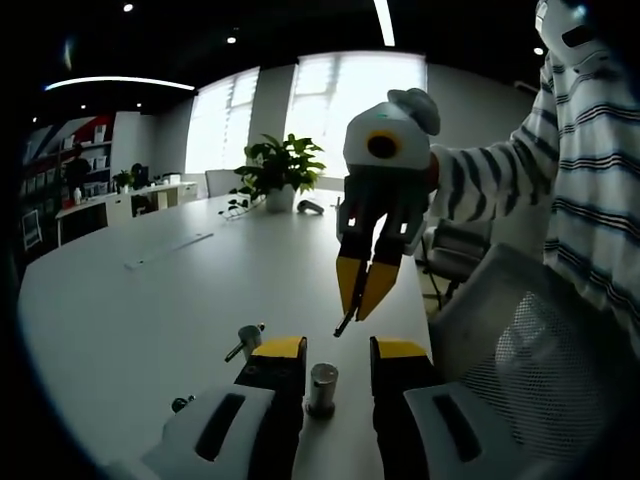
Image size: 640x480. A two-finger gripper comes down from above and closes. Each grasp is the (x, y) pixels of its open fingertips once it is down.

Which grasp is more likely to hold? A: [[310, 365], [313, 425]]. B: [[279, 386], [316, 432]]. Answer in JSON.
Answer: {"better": "A", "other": "slips"}

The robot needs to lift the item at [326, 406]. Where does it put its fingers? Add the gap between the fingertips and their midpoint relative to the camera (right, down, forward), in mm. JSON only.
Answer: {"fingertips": [[291, 390], [351, 394]], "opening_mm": 49, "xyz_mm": [-10, 119, 139]}

